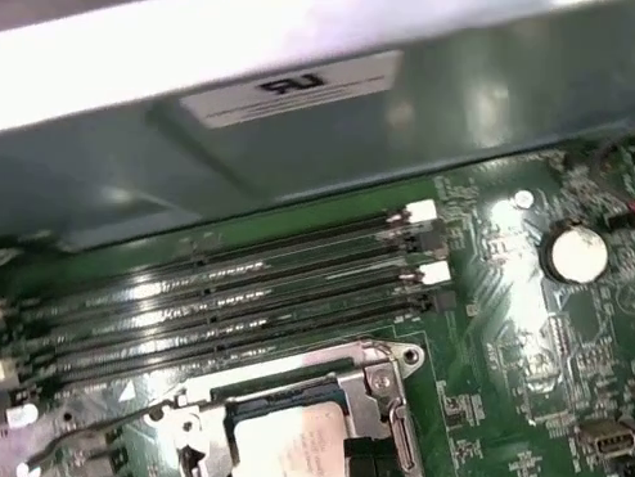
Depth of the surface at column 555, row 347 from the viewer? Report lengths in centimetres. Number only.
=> 18.1
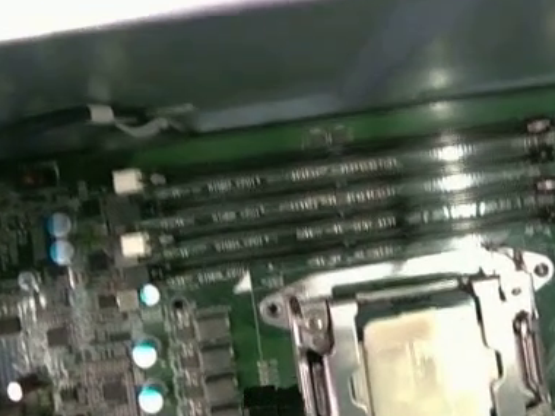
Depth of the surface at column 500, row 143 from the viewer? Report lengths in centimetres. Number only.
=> 20.5
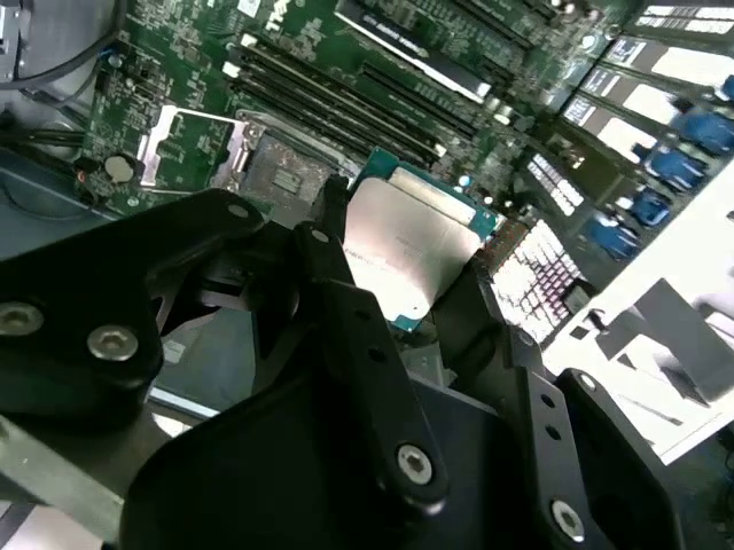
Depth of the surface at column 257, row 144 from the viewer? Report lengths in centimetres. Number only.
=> 32.3
